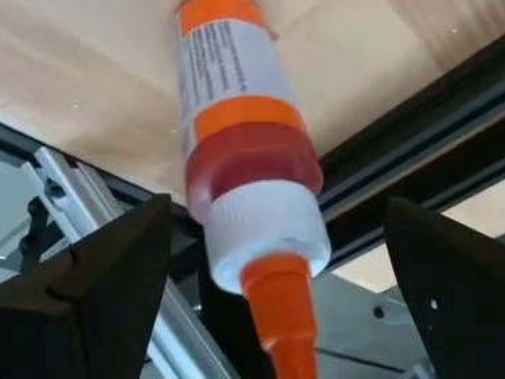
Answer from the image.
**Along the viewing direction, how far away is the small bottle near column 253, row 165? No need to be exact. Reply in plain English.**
Around 10 cm.

